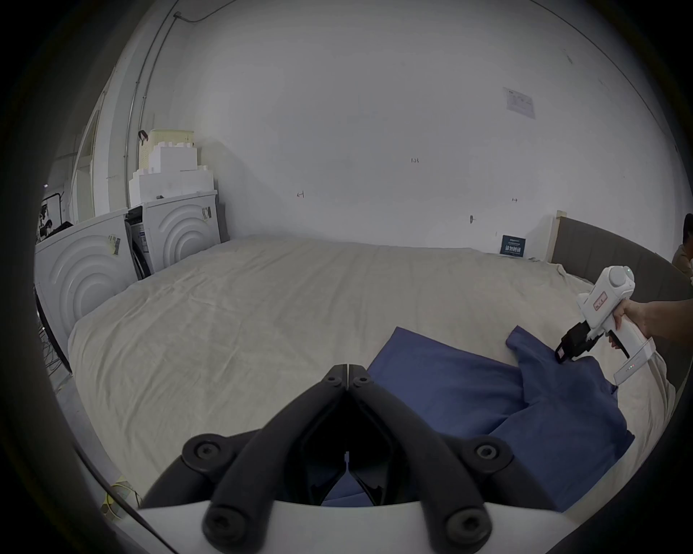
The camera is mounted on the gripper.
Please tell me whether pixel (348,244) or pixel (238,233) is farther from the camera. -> pixel (238,233)
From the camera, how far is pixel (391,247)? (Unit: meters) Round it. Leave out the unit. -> 0.97
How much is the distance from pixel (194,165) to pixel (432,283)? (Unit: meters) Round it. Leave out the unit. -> 1.46
